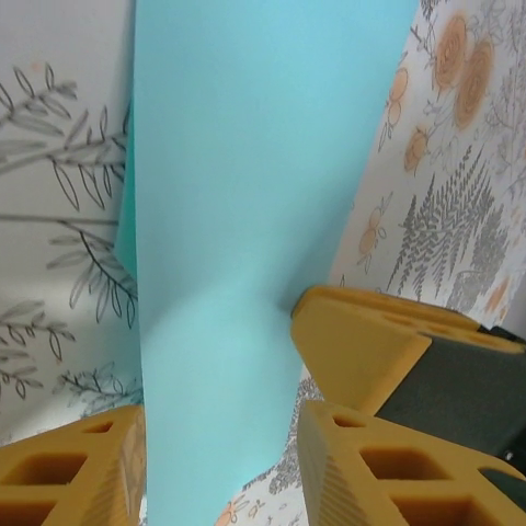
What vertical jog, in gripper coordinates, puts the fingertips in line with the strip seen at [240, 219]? Up 1.3in
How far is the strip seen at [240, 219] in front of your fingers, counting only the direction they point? 1.5in
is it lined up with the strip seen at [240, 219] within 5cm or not Yes
